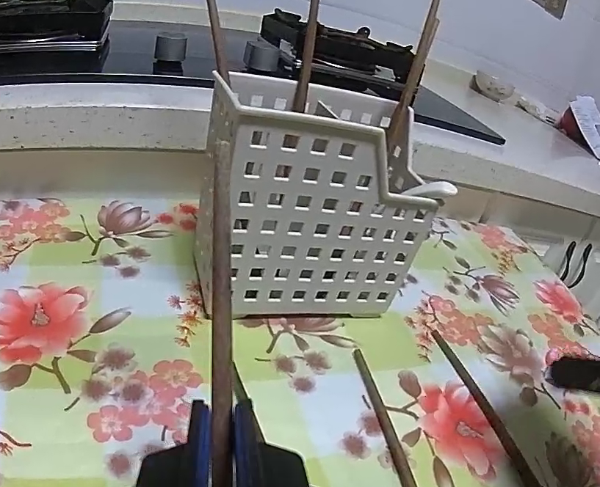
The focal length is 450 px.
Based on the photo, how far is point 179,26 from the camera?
742mm

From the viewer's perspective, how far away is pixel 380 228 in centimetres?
29.2

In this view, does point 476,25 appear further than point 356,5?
Yes

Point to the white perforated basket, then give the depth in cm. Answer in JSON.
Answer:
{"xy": [313, 218], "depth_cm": 27.1}

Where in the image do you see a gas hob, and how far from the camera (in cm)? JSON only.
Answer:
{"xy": [151, 64], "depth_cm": 44.4}

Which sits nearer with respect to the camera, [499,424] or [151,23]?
[499,424]

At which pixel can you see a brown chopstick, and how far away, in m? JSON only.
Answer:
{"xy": [222, 335], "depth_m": 0.147}

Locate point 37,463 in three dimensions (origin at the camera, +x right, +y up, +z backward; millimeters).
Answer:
(-128, -108, -176)

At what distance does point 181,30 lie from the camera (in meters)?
0.698

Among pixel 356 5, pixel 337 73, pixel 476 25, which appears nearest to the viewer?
pixel 337 73

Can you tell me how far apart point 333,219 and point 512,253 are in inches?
14.49

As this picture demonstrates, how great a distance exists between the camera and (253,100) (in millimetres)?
296

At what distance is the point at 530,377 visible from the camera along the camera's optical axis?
1.125ft

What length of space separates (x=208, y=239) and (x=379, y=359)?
145mm

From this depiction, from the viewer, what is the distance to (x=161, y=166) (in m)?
0.395

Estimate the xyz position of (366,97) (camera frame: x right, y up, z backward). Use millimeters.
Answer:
(51, 108, -320)

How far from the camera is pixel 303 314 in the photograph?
32.0 centimetres

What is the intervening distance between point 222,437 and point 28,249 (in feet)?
0.904

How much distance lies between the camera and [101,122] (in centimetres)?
33.7

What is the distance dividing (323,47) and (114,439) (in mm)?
557
